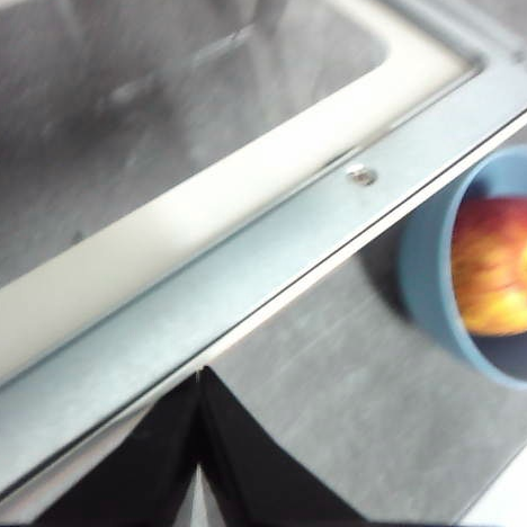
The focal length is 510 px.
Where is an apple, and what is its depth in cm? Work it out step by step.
Location: (501, 234)
Opposite edges: (501, 198), (501, 335)
Apparent size = 335 - 198 = 137 px
Real size ≈ 6.8 cm
Distance from the camera = focal length * real size / apparent size = 510 * 6.8 / 137 = 25.3 cm
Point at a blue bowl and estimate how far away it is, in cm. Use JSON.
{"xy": [517, 360], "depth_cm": 26.6}
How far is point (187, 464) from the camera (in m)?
0.098
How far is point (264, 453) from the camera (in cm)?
8.0
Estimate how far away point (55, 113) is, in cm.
22.9
